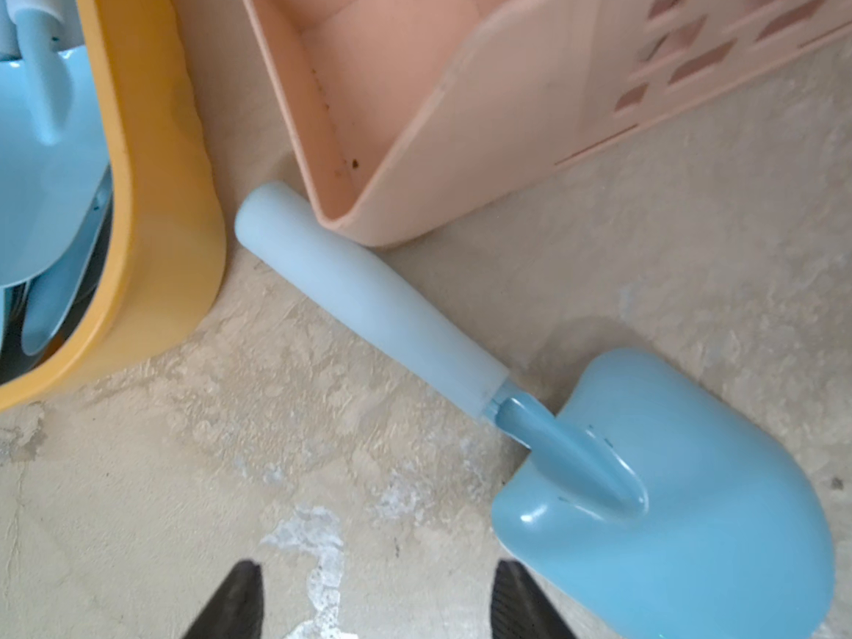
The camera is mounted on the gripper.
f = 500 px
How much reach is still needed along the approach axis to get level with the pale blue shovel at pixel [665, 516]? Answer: 0.036 m
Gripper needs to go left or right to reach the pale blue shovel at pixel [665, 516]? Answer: right
